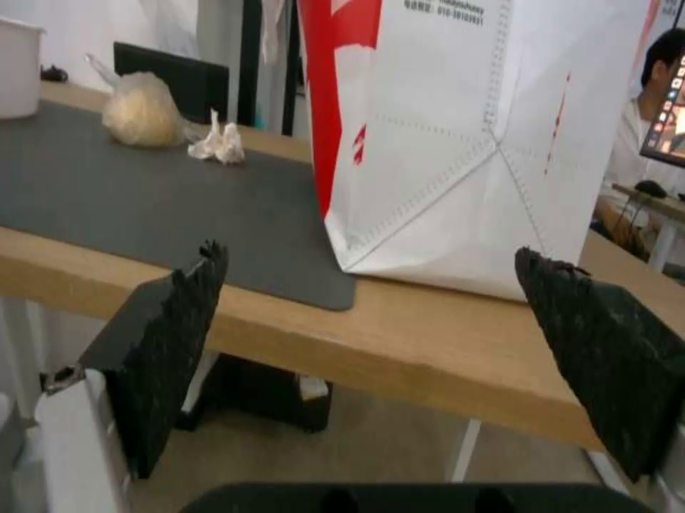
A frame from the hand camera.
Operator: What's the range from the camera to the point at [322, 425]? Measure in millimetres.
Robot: 1250 mm
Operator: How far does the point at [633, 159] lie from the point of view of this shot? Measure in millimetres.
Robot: 1614 mm
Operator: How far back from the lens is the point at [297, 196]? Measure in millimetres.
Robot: 433 mm
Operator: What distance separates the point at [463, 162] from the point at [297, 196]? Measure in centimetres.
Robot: 22.7 cm
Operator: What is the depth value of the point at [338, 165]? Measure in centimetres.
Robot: 28.1 cm
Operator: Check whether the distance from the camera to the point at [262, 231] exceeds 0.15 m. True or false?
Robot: True
